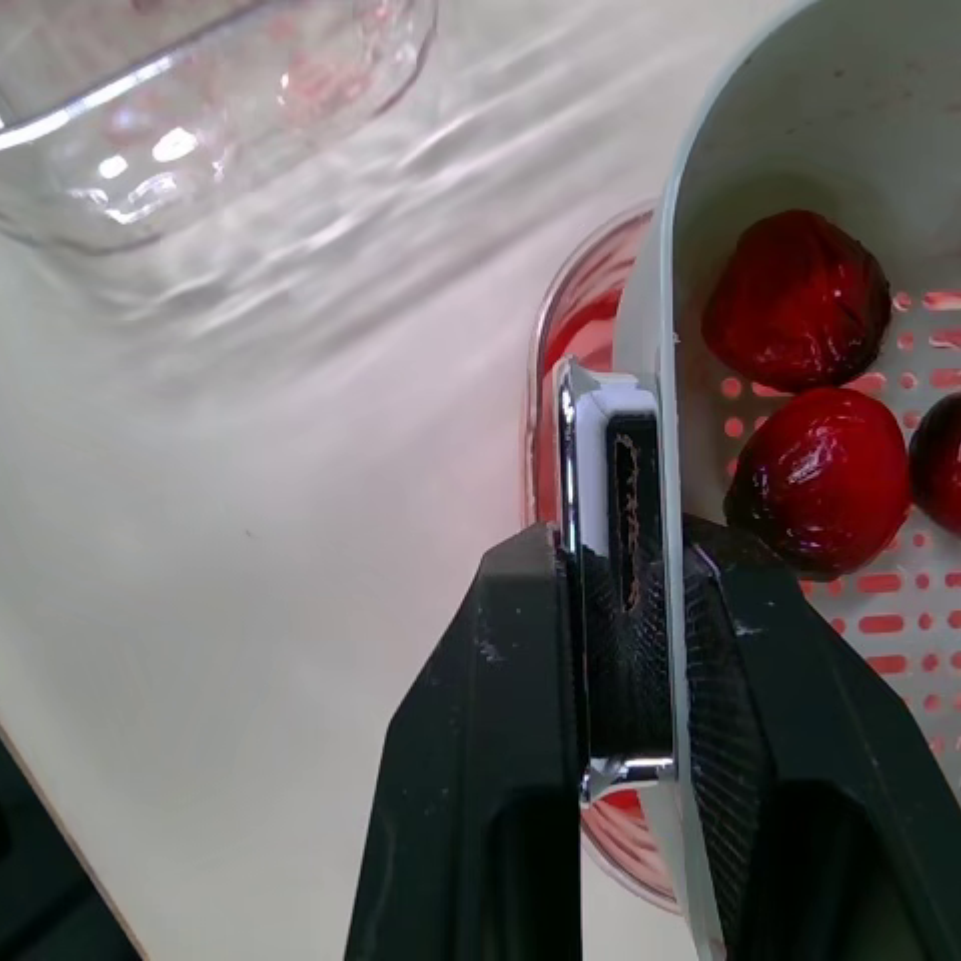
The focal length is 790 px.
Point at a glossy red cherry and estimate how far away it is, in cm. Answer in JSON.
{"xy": [799, 305], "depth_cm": 12.6}
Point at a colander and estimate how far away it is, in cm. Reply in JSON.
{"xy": [933, 125], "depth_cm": 11.9}
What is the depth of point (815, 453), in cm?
12.0
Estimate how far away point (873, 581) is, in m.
0.144
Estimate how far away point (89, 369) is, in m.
0.209
